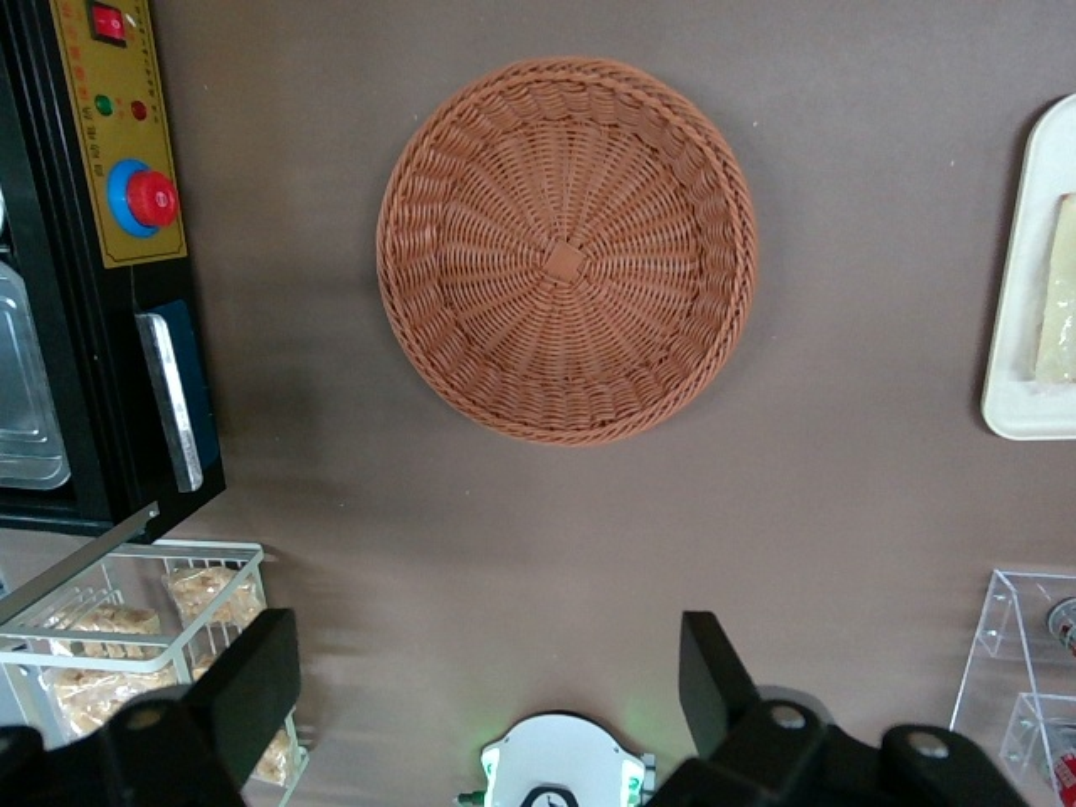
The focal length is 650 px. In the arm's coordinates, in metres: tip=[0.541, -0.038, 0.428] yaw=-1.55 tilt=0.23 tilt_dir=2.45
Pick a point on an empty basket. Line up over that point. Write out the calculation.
Empty basket: at (565, 247)
Going straight down, the gripper lands at: (599, 311)
Error right in the image ≈ -0.029 m
Error up in the image ≈ 0.053 m
Image right, in the arm's axes = (cos(yaw), sin(yaw)) = (cos(-1.55), sin(-1.55)) = (0.021, -1.000)
Image up, in the arm's axes = (-sin(yaw), cos(yaw)) = (1.000, 0.021)
Move = error right × image right + error up × image up = -0.029 × (0.021, -1.000) + 0.053 × (1.000, 0.021) = (0.052, 0.030) m
New position = tip + move = (0.541, -0.038) + (0.052, 0.030) = (0.593, -0.008) m
Length of the move = √(0.052² + 0.030²) = 0.060 m
Lined up to begin with (within 0.02 m)? 0.060 ≥ 0.02, so no
